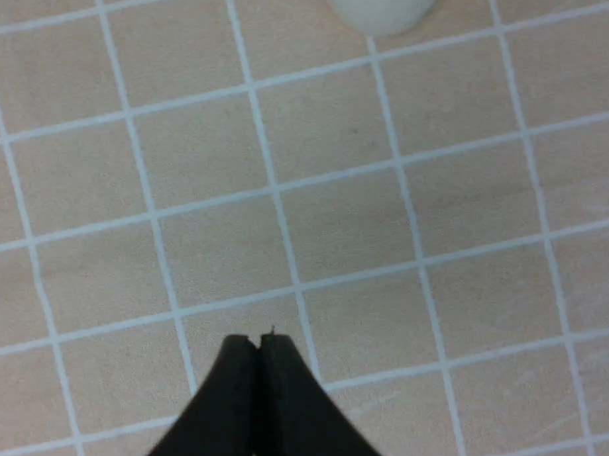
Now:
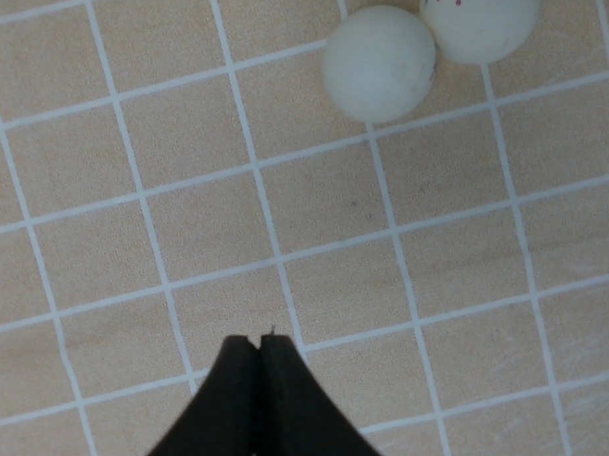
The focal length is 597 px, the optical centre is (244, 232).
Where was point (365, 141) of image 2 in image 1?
[367, 64]
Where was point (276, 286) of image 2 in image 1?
[269, 217]
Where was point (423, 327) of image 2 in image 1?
[428, 266]
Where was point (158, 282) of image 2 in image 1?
[144, 209]
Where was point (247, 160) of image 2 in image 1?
[242, 80]
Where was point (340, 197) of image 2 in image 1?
[342, 123]
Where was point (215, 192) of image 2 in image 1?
[208, 114]
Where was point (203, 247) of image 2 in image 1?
[192, 172]
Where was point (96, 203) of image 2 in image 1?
[79, 121]
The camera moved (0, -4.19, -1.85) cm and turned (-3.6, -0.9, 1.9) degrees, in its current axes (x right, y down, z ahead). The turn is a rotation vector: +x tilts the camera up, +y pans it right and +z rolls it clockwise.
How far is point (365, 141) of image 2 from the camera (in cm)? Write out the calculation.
Match in image 1: (367, 64)
Lens distortion: small
With the camera's turn undone = (367, 64) rotated by (3.6, 0.9, -1.9) degrees = (373, 18)
Shift in y = 18 − 141 = -123 px
Pixels from centre = 18 − 232 = -214 px
Depth = (focal length × move down − pixels from centre × move ahead) ÷ shift = (597 × (-4.19) − (-214) × (-1.85)) ÷ (-123) = (-2501.43 − 395.9) ÷ (-123) = -2897.33 ÷ (-123) = 23.6 cm
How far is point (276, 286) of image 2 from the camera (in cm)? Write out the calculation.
Match in image 1: (269, 217)
Lens distortion: small
With the camera's turn undone = (269, 217) rotated by (3.6, 0.9, -1.9) degrees = (277, 178)
Shift in y = 178 − 286 = -108 px
Pixels from centre = 178 − 232 = -54 px
Depth = (focal length × move down − pixels from centre × move ahead) ÷ shift = (597 × (-4.19) − (-54) × (-1.85)) ÷ (-108) = (-2501.43 − 99.9) ÷ (-108) = -2601.33 ÷ (-108) = 24.1 cm
